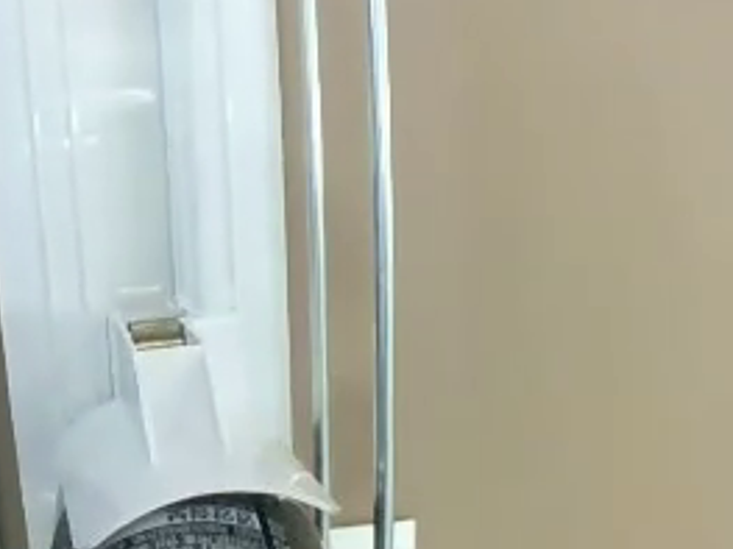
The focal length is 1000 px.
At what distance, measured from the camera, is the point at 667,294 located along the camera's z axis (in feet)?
0.871

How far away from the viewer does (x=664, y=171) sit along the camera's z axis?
25.8 cm

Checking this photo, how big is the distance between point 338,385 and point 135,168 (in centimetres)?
7.2

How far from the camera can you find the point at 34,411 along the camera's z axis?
0.715ft

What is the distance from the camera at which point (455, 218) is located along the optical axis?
0.800 feet

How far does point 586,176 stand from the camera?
0.252 meters

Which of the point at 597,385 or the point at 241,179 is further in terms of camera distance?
the point at 597,385

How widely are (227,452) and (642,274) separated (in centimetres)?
13.5

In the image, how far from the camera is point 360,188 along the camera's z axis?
0.773 feet

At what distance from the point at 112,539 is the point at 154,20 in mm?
114

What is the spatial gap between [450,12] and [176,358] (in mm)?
105

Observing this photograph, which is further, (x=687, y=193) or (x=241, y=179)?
(x=687, y=193)

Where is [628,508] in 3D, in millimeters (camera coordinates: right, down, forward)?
(76, 64, 276)

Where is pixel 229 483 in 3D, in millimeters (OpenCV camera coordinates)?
(-23, 35, 165)

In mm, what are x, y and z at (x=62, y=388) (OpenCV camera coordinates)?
(-68, 25, 219)

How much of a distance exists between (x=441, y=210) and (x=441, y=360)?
37mm

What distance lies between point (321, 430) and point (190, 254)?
0.054 metres

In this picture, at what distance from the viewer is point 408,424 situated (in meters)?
0.251

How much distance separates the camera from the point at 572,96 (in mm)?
247

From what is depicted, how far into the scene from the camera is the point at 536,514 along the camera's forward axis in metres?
0.267
